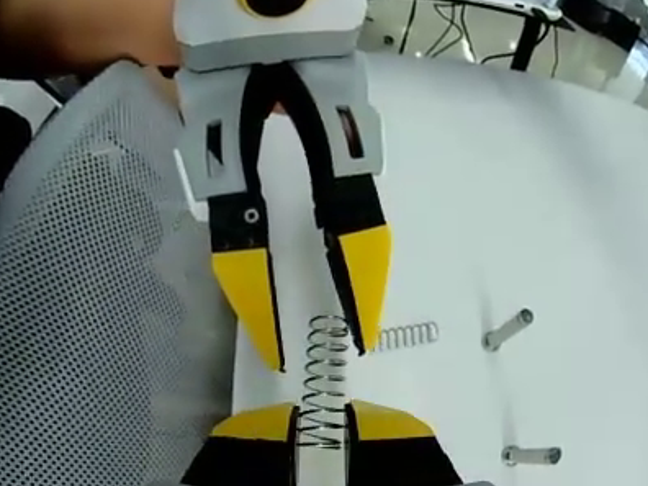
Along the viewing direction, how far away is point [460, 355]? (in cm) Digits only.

23.9

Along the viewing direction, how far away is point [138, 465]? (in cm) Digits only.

16.3

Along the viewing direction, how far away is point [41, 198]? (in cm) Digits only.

14.7

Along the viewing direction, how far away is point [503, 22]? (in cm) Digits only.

245.2

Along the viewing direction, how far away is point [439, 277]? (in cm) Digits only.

27.5

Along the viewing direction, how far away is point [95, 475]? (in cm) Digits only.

13.5

